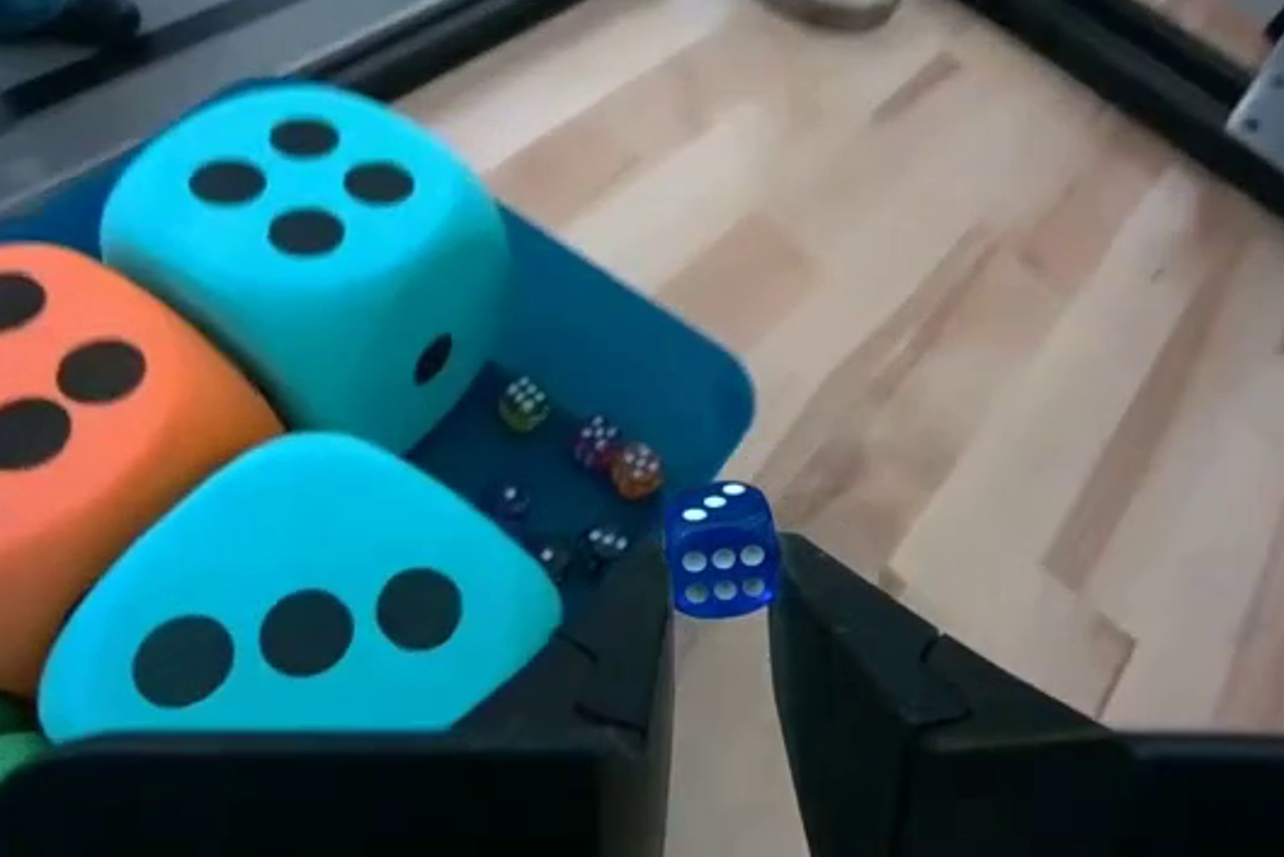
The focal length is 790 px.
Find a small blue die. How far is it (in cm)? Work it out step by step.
Location: (724, 542)
Opposite edges: (712, 485), (733, 614)
Size in the image = √((733 − 712)² + (614 − 485)²) = 131 px
True size ≈ 1.7 cm
Depth = focal length × true size / size in the image = 790 × 1.7 / 131 = 10.3 cm
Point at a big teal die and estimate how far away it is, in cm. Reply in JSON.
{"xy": [297, 217], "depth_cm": 19.1}
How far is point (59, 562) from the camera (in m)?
0.152
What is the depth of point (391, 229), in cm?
19.6
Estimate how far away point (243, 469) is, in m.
0.165
